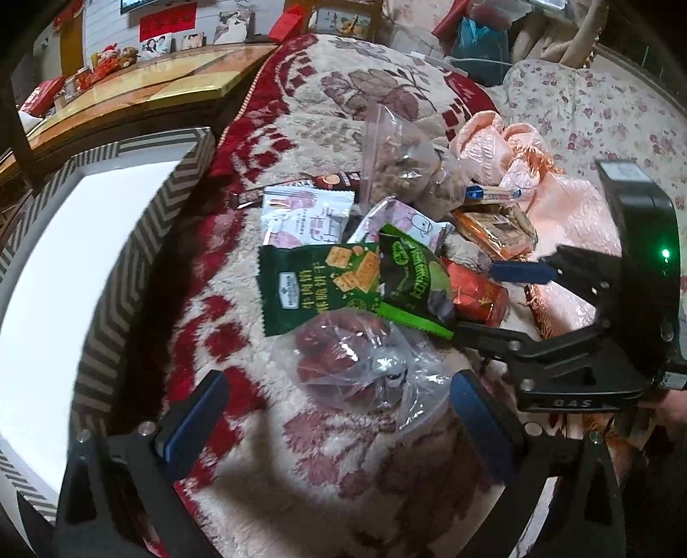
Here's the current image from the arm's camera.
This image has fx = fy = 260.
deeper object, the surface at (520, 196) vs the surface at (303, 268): the surface at (520, 196)
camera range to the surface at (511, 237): 8.7 in
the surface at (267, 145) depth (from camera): 10.3 in
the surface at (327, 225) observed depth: 6.5 in
